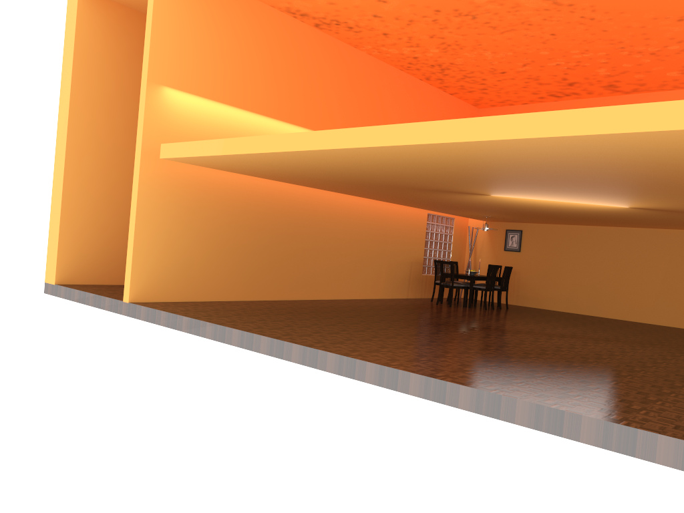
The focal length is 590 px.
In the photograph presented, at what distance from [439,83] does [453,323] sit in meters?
5.52

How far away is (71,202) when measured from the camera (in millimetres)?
8490

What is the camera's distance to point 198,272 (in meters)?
7.82

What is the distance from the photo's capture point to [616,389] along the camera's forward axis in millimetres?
4494

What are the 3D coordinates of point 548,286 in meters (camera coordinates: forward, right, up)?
(11.88, 4.15, -0.61)

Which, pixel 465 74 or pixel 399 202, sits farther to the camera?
pixel 465 74

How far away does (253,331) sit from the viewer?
5715mm

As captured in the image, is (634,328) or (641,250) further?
(641,250)

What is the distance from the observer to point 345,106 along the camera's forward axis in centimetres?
974

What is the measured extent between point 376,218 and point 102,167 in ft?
15.1

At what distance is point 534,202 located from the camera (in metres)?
7.92

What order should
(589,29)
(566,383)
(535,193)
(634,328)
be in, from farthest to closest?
1. (634,328)
2. (589,29)
3. (535,193)
4. (566,383)

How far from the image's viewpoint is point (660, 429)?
11.3ft

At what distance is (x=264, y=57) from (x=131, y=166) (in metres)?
2.70

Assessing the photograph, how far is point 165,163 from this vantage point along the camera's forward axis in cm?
732

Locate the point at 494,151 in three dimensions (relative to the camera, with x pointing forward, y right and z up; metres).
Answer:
(4.51, 1.16, 0.80)

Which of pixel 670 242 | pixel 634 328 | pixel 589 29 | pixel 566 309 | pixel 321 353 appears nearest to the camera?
pixel 321 353

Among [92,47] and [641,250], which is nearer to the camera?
[92,47]

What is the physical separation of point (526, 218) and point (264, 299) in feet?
17.3

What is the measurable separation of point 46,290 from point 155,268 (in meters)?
2.36

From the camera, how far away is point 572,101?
11.7m

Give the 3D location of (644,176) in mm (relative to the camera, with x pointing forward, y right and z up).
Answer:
(5047, 2575, 680)

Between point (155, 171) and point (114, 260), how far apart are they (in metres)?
2.45
